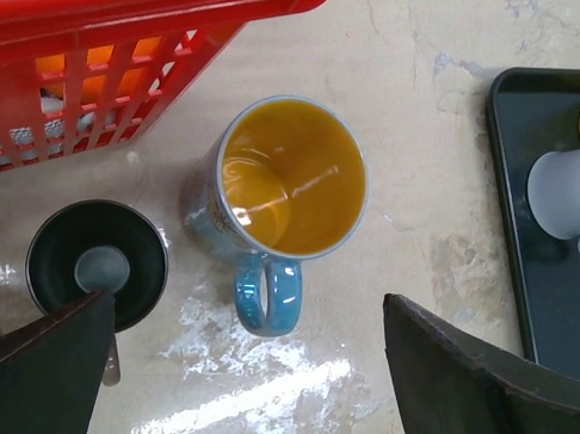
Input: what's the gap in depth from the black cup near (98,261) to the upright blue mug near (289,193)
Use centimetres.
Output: 4.6 centimetres.
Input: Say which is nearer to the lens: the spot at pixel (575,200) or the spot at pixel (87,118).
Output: The spot at pixel (87,118).
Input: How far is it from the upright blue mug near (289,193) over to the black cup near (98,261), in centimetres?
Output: 14.0 centimetres.
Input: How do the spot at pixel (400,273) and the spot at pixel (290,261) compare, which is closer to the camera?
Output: The spot at pixel (290,261).
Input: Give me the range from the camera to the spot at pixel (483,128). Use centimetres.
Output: 44.3 centimetres.
